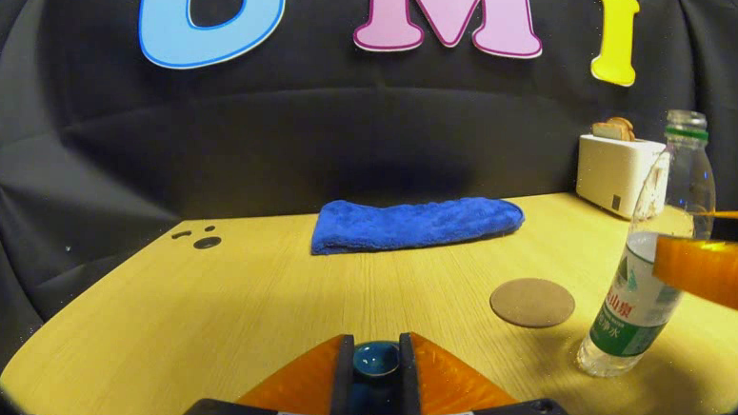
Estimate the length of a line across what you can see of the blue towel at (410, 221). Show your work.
True size: about 33.1 cm
Endpoints: (315, 228), (521, 213)
Apparent size = sqrt((521 - 315)^2 + (228 - 213)^2) = 207 px
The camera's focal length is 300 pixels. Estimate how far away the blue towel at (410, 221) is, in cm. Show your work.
Depth = focal length * true size / apparent size = 300 * 33.1 / 207 = 48.0 cm
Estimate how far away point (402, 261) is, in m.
0.40
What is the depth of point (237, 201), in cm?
57.2
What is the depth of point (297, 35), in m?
0.43
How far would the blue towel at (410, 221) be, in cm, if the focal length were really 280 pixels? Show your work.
Depth = focal length * true size / apparent size = 280 * 33.1 / 207 = 44.8 cm
